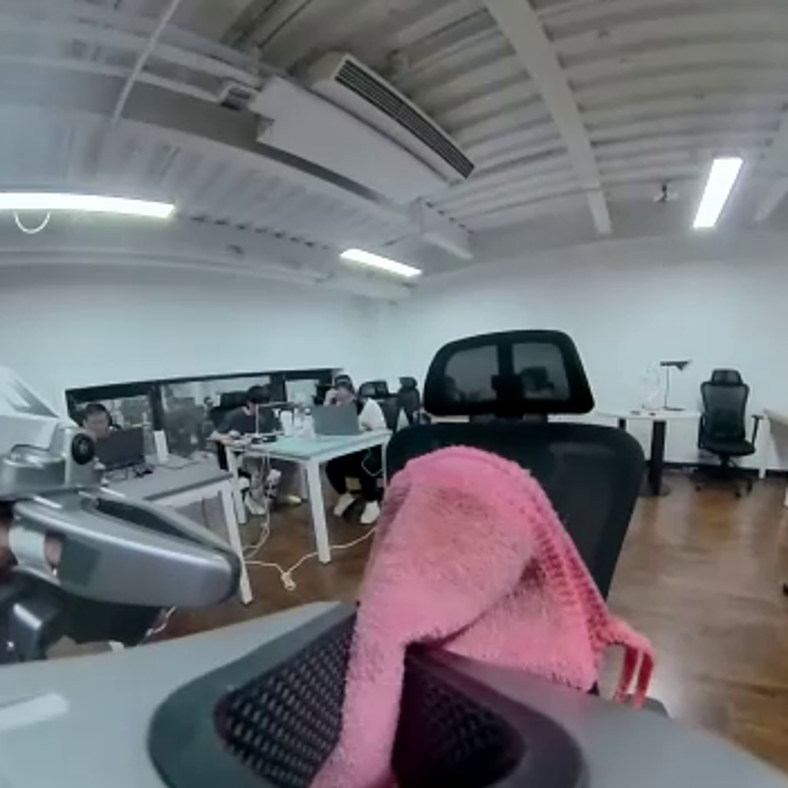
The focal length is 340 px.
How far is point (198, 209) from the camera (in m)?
2.607
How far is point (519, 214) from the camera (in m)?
3.188
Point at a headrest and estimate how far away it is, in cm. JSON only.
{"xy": [501, 373], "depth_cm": 65.3}
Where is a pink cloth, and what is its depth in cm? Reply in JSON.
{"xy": [477, 569], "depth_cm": 9.5}
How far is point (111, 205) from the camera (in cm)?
145.0
